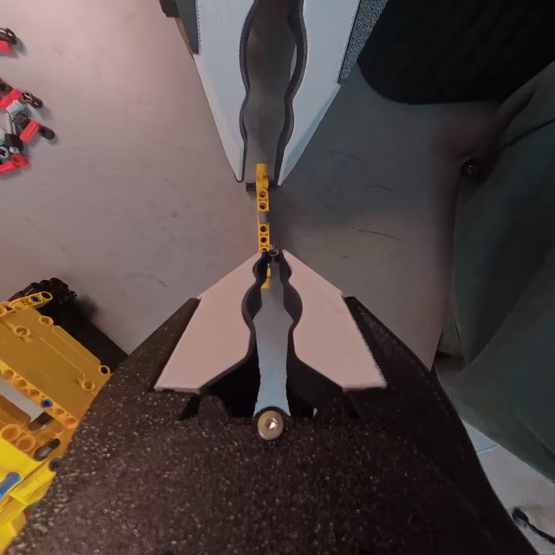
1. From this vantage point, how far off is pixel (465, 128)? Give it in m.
0.195m.
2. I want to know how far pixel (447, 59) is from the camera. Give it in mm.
165mm.
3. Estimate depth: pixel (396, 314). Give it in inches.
8.8in.
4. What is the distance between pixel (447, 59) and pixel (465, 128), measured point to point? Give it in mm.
57mm.
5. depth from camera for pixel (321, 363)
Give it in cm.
7.0cm.
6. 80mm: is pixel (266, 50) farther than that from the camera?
Yes.
